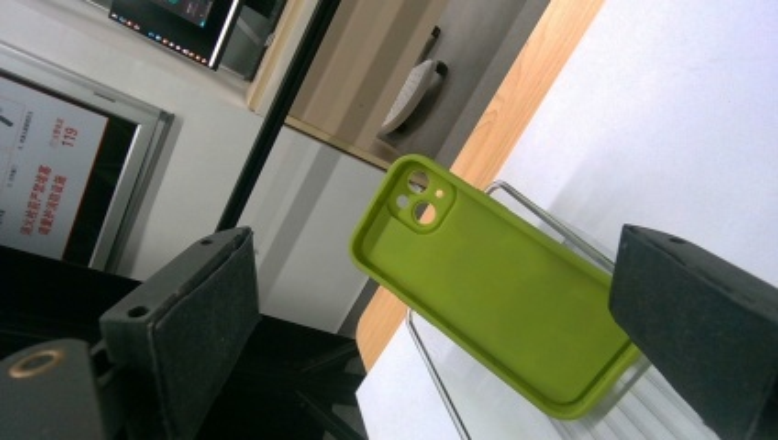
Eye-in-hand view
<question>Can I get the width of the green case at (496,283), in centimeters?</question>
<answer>7.5 cm</answer>
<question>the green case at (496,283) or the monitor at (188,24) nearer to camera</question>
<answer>It looks like the green case is nearer.</answer>
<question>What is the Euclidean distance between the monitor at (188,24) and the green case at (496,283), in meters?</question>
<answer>Estimated: 1.625 m.</answer>
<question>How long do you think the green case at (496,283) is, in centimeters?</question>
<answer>Probably 15.5 cm.</answer>
